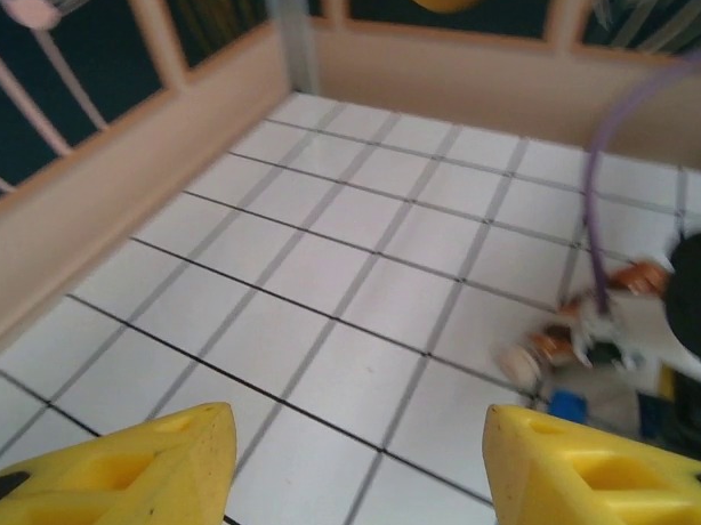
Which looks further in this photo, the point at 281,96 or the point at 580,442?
the point at 281,96

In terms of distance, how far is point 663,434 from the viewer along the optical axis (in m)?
0.27

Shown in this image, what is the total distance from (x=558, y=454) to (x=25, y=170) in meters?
0.57

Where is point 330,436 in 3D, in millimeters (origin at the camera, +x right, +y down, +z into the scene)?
(-17, 148, 383)

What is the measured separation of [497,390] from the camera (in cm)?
39.8

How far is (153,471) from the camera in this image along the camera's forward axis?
0.07 metres

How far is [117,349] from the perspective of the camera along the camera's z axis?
0.46 m

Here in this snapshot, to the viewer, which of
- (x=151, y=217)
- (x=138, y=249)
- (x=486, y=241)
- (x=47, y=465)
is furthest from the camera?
(x=151, y=217)

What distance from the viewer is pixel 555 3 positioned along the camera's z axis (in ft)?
1.90

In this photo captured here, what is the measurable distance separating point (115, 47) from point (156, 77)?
0.212ft

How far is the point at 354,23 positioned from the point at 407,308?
50.9 centimetres

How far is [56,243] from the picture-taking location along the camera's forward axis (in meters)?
0.53

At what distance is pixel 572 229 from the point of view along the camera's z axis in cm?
52.1

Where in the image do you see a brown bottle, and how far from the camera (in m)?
(556, 346), 0.382 m

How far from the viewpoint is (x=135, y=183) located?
23.67 inches

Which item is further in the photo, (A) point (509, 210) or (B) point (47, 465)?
(A) point (509, 210)

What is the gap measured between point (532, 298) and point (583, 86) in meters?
0.36

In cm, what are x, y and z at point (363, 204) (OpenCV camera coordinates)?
(1.7, -7.4, 57.9)
